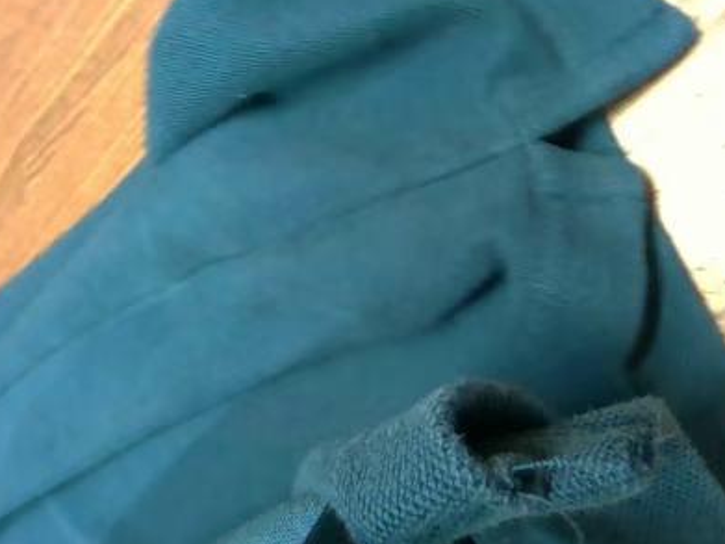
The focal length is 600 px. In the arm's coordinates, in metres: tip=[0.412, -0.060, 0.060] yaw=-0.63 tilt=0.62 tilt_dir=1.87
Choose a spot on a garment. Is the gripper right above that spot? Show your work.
Garment: pixel (377, 236)
Going straight down, the gripper lands at: (525, 398)
Error right in the picture ≈ -0.036 m
Error up in the picture ≈ 0.042 m
Picture right, in the arm's axes = (cos(yaw), sin(yaw)) = (cos(-0.63), sin(-0.63)) = (0.808, -0.589)
Picture up, in the arm's axes = (-sin(yaw), cos(yaw)) = (0.589, 0.808)
Move = error right × picture right + error up × picture up = -0.036 × (0.808, -0.589) + 0.042 × (0.589, 0.808) = (-0.004, 0.055) m
Goal = tip + move = (0.412, -0.060) + (-0.004, 0.055) = (0.408, -0.005) m
Length of the move = √((-0.004)² + 0.055²) = 0.055 m
Lined up (within 0.02 m)? 0.055 ≥ 0.02, so no
